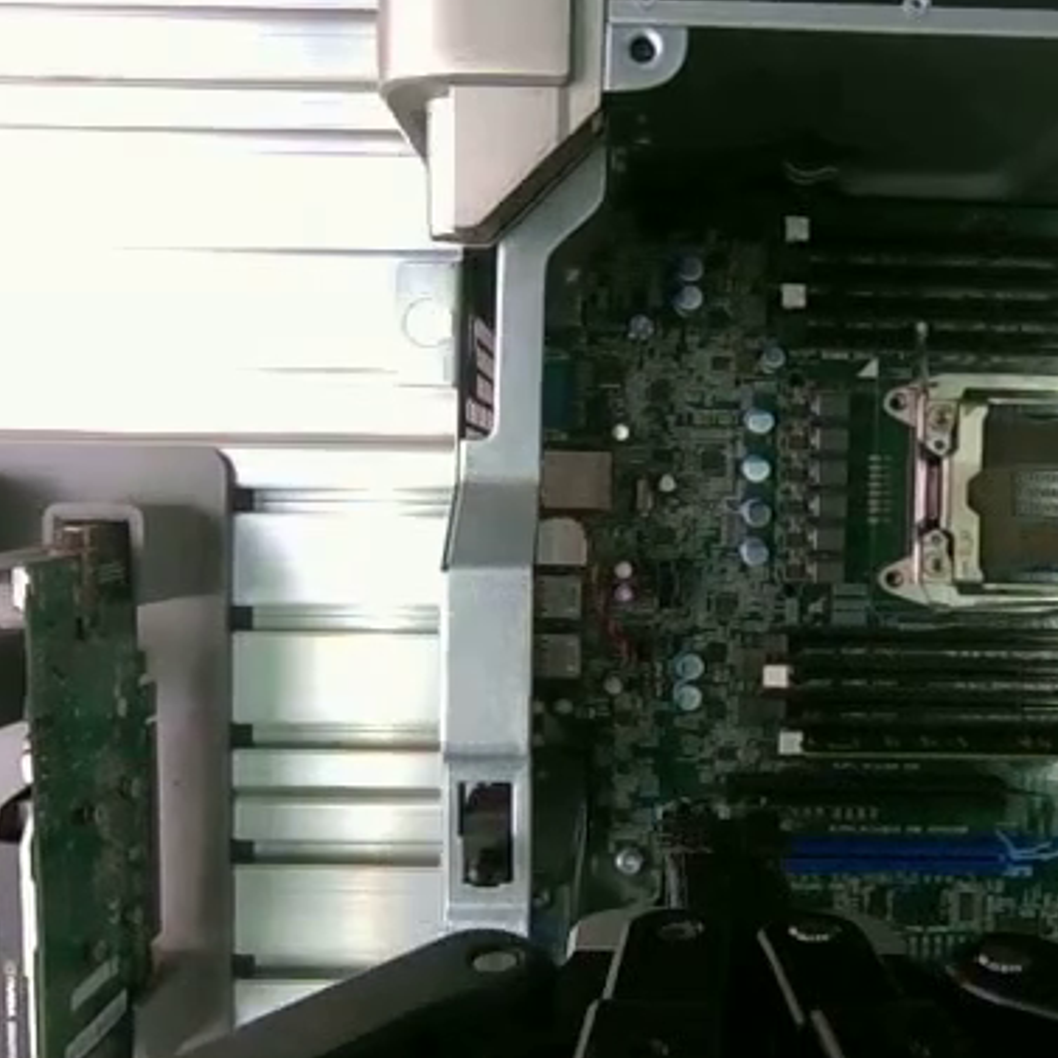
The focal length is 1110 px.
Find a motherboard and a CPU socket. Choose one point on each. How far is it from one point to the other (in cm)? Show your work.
Motherboard: at (1014, 551), depth ~ 35.2 cm
CPU socket: at (1039, 472), depth ~ 35.1 cm
Gap in the image plane ~ 2.6 cm
Depth gap = 35.2 - 35.1 = 0.1 cm
Total distance = sqrt(gap in the image plane**2 + depth gap**2) = sqrt(2.6**2 + 0.1**2) = 2.6 cm
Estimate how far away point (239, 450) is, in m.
0.367
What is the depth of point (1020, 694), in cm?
35.3
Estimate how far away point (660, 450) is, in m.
0.351
